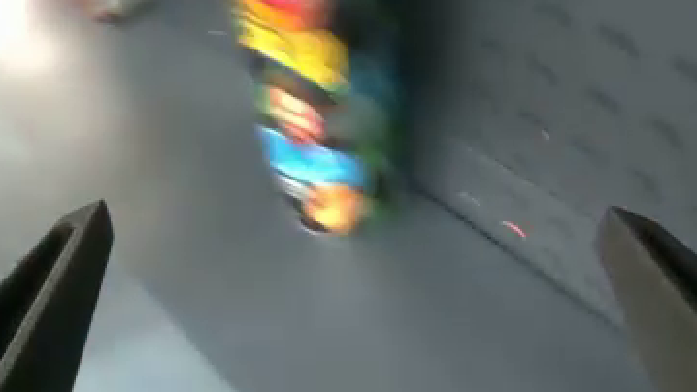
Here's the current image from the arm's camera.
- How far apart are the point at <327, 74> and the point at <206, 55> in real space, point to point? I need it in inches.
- About 8.1 inches.
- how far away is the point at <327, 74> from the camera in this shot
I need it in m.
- About 0.262 metres.
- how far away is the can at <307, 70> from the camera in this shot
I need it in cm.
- About 26.3 centimetres.
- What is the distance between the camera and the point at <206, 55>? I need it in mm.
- About 441 millimetres.
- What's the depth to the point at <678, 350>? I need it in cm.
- About 9.7 centimetres.
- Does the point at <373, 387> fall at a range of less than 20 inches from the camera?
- Yes.
